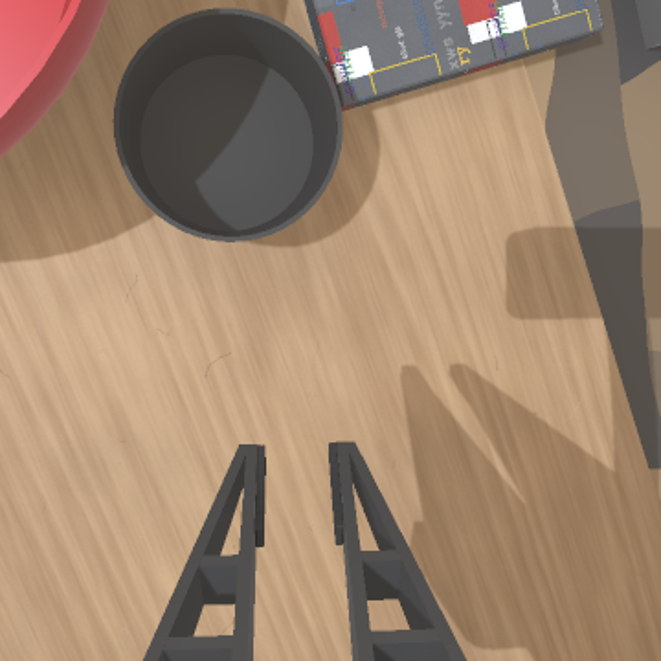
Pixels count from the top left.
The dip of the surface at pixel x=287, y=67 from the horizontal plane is 87 degrees.
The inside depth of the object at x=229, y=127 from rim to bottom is 5 centimetres.
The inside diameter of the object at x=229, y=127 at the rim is 6 centimetres.
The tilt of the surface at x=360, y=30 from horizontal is 0 degrees.
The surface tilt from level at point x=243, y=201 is 0 degrees.
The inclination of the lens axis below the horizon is 79 degrees.
